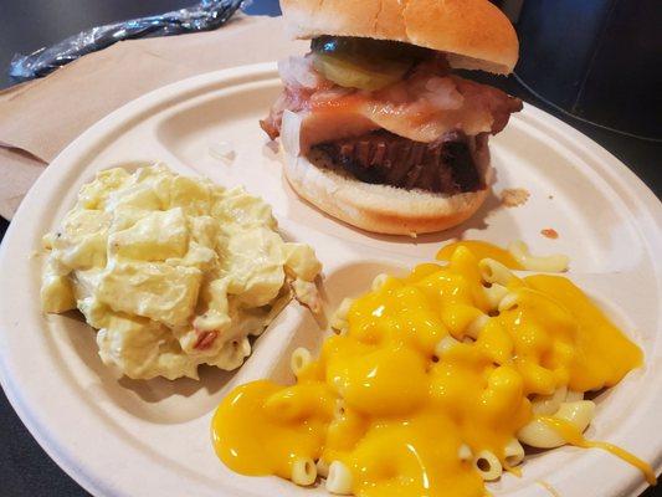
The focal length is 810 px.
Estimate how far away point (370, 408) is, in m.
0.275
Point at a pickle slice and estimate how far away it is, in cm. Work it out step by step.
Position in the image: (359, 71)
Edge pixels: (313, 65), (404, 75)
Size in pixels = sqrt((404 - 313)**2 + (75 - 65)**2) = 92 px
Actual size ~ 4.0 cm
Distance = focal length * actual size / size in pixels = 810 * 4.0 / 92 = 35.2 cm
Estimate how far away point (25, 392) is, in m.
0.280
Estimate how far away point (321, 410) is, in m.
0.283
